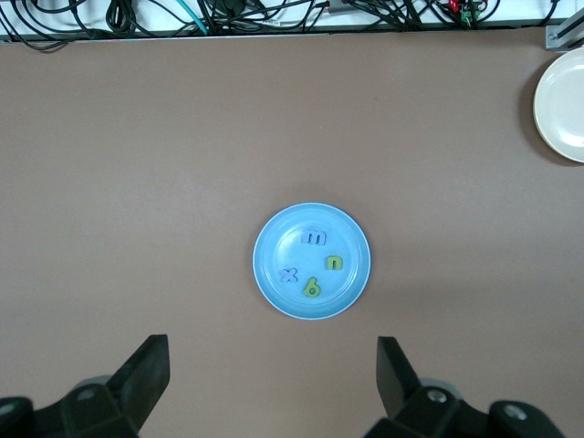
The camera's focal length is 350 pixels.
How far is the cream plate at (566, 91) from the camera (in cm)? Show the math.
Physical span: about 16.5 cm
Opposite edges: (558, 57), (558, 153)
Apparent span = 153 - 57 = 96 px
Distance from the camera = focal length * physical span / apparent span = 350 * 16.5 / 96 = 60.2 cm
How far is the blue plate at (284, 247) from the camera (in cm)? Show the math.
Physical span: about 20.1 cm
Opposite edges: (253, 261), (370, 261)
Apparent span = 370 - 253 = 117 px
Distance from the camera = focal length * physical span / apparent span = 350 * 20.1 / 117 = 60.1 cm
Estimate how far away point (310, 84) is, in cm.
63.1
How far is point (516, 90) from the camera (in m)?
0.63
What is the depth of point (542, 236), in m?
0.62
